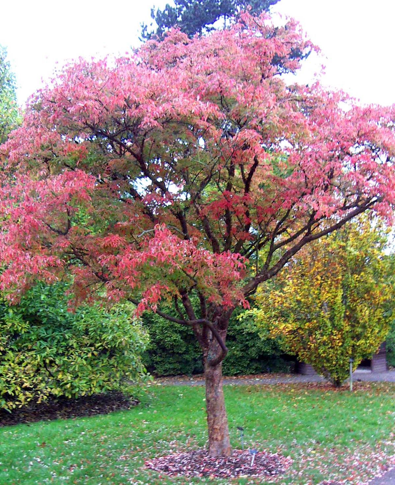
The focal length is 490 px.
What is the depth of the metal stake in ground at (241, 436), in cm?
599.2
